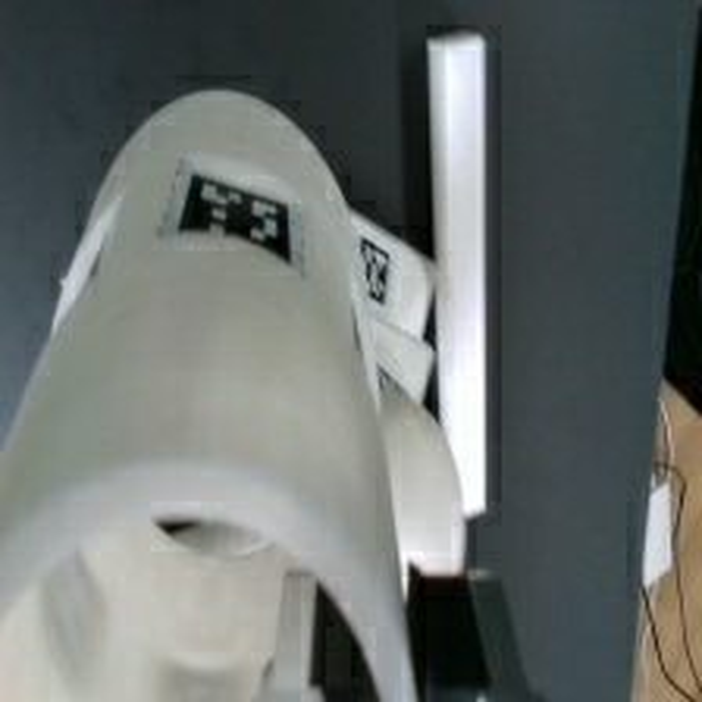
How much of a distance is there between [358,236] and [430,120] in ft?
0.190

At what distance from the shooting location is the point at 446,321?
30.7cm

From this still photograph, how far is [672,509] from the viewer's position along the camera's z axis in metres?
1.500

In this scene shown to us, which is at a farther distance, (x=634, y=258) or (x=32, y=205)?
(x=634, y=258)

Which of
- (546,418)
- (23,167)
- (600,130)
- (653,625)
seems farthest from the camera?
(653,625)

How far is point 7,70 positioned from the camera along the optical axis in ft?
0.830

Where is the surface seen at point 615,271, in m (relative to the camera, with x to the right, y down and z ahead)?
(0.176, -0.028, 0.337)

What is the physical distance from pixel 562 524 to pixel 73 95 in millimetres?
359

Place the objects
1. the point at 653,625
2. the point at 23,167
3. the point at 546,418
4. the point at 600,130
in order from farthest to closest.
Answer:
1. the point at 653,625
2. the point at 546,418
3. the point at 600,130
4. the point at 23,167

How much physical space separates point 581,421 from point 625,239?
0.077 metres

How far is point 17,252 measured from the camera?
27.3cm

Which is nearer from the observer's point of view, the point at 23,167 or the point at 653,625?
the point at 23,167

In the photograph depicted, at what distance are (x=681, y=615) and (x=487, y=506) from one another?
1652 mm

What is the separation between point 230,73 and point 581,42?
0.207 m

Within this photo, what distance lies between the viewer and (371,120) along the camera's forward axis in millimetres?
289

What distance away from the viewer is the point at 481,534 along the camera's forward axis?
366mm

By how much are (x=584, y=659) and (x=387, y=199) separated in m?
0.284

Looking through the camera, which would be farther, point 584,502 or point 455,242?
point 584,502

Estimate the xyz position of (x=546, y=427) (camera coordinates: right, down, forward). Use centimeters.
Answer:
(13.7, 3.3, 35.5)

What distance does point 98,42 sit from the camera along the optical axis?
257 millimetres

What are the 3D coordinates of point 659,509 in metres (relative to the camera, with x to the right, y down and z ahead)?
(0.901, 0.274, 1.475)

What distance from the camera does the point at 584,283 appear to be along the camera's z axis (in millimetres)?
335

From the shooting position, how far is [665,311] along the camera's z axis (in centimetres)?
35.0
